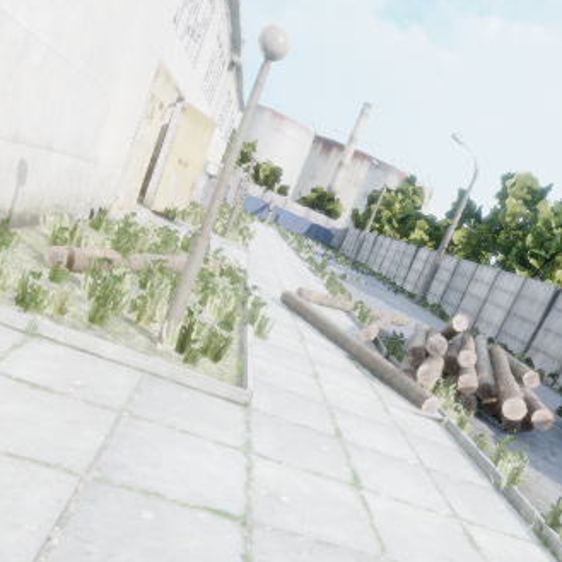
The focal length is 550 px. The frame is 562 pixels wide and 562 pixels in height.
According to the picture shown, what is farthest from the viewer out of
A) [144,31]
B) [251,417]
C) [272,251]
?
[272,251]

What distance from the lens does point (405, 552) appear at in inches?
143

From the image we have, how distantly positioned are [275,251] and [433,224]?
3277cm

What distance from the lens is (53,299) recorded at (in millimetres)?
5845

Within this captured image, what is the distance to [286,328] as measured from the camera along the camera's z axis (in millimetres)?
9911

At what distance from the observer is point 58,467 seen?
323 centimetres

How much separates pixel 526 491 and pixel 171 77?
14.5 m

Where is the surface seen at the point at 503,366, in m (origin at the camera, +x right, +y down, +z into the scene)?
(4.27, 1.65, 9.92)

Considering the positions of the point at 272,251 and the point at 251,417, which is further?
the point at 272,251

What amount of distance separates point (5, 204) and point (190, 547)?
23.0 ft

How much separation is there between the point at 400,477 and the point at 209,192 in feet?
111

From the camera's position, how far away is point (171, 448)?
155 inches

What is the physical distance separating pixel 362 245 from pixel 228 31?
131 ft

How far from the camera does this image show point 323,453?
4880 mm

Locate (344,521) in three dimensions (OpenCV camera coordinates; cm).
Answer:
(47, 177, 376)

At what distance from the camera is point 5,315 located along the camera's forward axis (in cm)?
505

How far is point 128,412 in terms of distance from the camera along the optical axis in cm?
427

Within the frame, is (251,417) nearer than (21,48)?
Yes

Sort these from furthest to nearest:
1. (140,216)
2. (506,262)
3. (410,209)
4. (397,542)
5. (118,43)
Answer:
1. (410,209)
2. (506,262)
3. (140,216)
4. (118,43)
5. (397,542)

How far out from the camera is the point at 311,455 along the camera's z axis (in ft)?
15.6

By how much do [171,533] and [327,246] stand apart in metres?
63.3

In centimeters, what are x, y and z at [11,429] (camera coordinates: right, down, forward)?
(-164, 94, 346)

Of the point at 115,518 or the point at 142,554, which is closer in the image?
the point at 142,554
